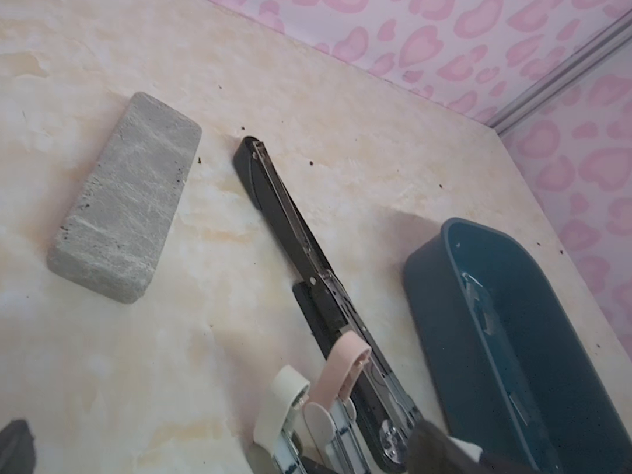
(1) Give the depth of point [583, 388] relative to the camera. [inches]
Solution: 18.2 inches
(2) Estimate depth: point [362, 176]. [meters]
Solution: 0.517 meters
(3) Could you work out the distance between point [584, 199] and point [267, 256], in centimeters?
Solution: 69.8 centimeters
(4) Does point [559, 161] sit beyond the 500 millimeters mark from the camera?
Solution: yes
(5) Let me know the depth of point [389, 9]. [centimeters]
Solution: 64.5 centimeters
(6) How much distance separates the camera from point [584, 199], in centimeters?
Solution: 83.4 centimeters
